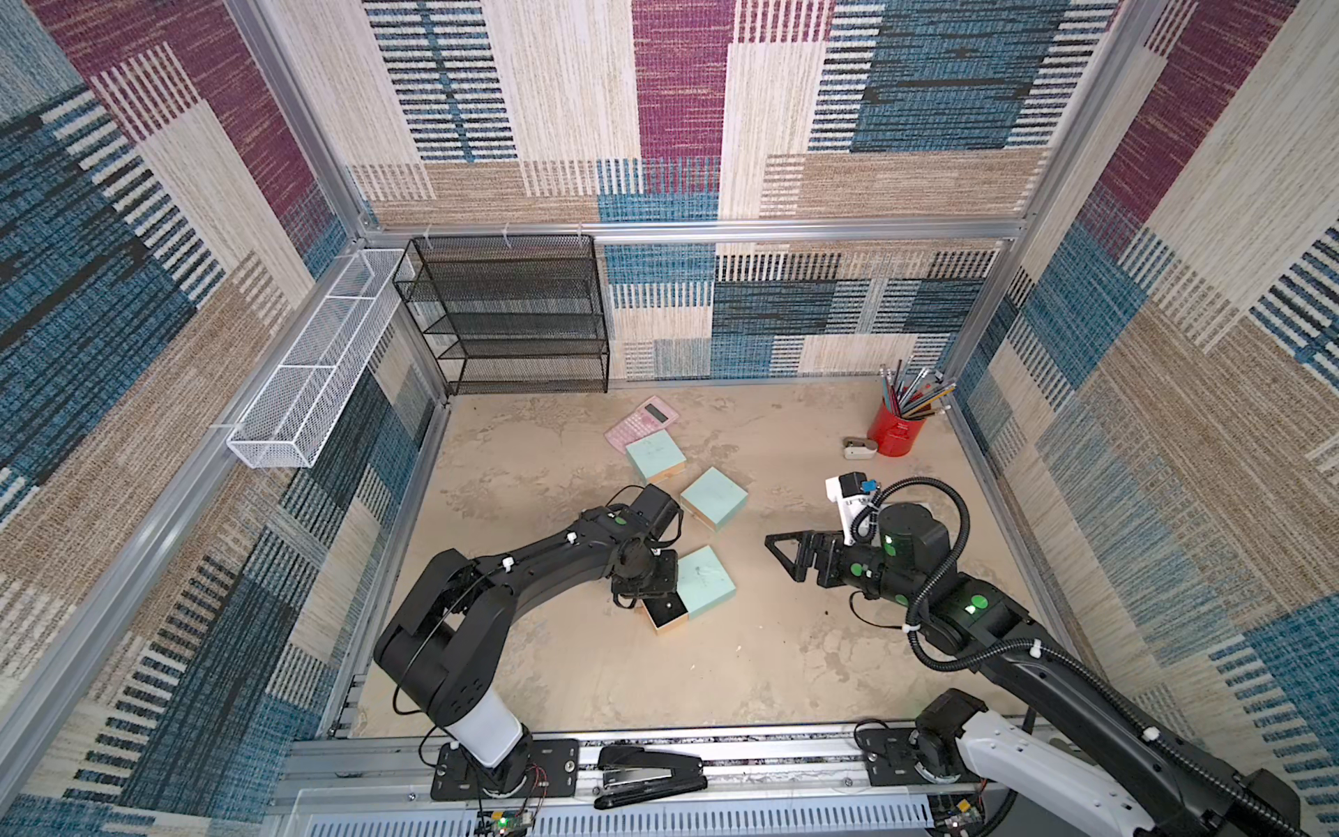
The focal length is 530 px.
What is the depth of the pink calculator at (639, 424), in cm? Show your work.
Real size ≈ 15.5 cm
Endpoints: (610, 444), (668, 405)
Size in pixels = √((668 - 610)² + (444 - 405)²) = 70 px
Depth = focal length × real size / size in pixels = 530 × 15.5 / 70 = 117.4 cm
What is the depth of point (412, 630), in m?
0.47
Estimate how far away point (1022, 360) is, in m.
1.00
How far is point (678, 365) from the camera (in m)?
1.24
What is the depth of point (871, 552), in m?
0.65
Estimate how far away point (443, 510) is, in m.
1.04
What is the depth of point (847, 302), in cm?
112.3
